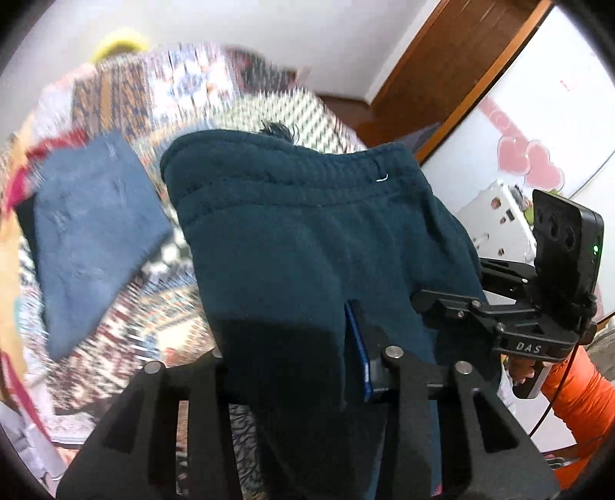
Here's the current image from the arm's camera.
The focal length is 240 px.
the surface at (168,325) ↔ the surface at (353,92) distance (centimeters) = 231.2
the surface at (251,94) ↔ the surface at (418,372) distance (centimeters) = 53.0
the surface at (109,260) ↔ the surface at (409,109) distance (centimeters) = 220.4
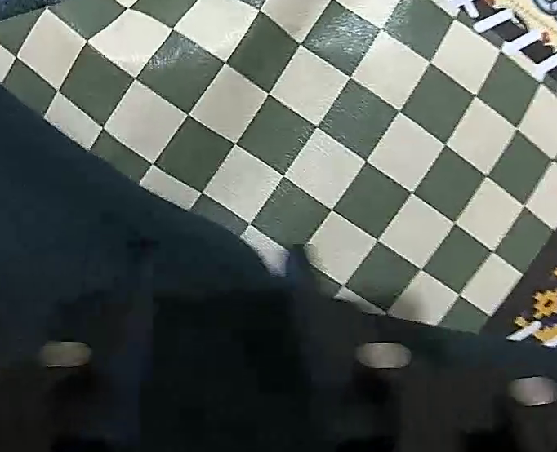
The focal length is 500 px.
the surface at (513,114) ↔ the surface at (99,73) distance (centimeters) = 12.6
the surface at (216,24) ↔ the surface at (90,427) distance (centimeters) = 10.9
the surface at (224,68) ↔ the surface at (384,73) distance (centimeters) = 4.7
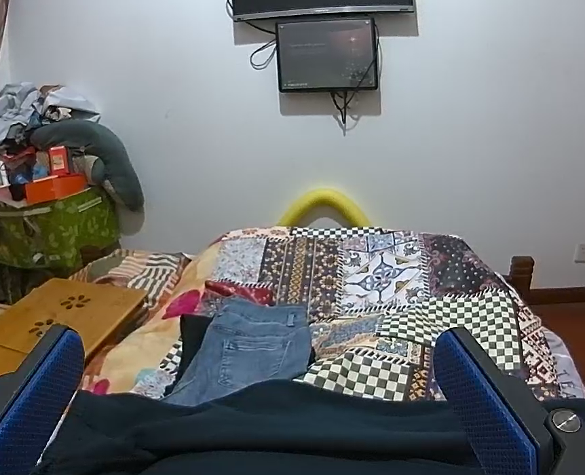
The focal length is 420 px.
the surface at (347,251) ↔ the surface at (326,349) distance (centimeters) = 37.2
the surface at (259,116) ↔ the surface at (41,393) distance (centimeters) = 171.3
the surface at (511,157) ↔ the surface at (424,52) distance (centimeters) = 56.5
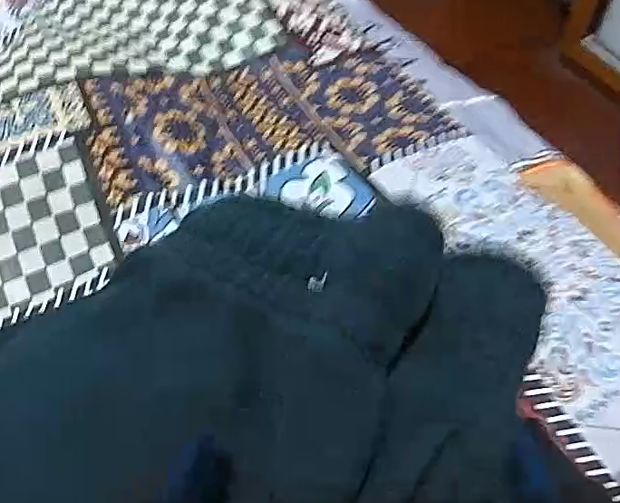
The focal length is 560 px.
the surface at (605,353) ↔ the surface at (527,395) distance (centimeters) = 5.3
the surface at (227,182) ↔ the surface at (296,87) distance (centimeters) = 12.0
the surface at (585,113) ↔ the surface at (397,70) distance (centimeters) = 98.6
